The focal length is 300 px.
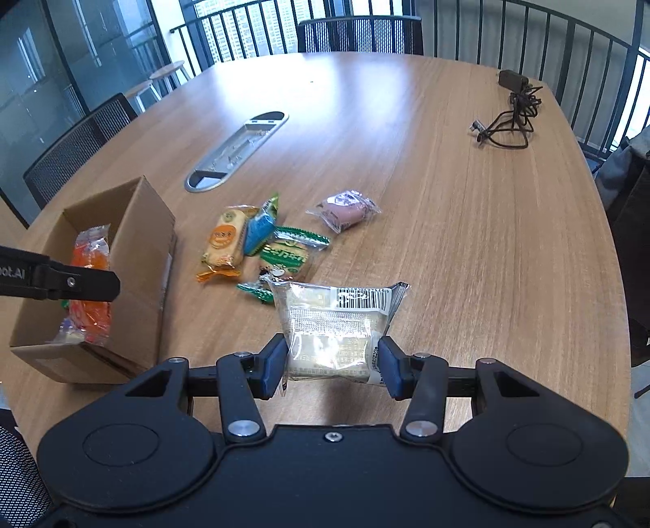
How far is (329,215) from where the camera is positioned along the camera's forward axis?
1.026ft

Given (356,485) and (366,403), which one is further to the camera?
(366,403)

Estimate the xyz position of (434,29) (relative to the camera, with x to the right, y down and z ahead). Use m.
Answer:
(0.522, -1.241, 1.138)

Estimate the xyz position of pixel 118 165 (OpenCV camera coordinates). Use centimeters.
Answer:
(-49.3, -23.8, 54.0)

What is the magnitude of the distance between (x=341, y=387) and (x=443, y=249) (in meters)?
0.168

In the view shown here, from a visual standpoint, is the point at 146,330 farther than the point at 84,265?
Yes

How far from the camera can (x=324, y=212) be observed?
31.7 centimetres

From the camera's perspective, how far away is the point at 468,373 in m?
0.087

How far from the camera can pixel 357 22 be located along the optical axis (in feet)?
2.564

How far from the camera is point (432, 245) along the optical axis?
0.977 ft

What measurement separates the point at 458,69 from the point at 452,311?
0.703 m

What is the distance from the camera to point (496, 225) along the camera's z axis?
0.303 meters

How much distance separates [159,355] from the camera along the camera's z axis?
0.844 feet

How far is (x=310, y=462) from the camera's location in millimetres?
48

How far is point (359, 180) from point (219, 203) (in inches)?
7.45

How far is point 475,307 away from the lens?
251 mm

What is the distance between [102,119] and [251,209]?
0.886 meters

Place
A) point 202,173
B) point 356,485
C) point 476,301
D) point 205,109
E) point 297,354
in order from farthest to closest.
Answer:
point 205,109, point 202,173, point 476,301, point 297,354, point 356,485

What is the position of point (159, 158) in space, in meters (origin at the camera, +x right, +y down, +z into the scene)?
(-0.349, -0.222, 0.508)

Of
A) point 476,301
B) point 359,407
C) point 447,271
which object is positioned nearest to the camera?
point 359,407

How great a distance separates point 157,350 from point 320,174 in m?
0.290

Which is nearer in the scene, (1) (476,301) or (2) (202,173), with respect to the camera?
(1) (476,301)

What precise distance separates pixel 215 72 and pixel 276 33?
1019mm
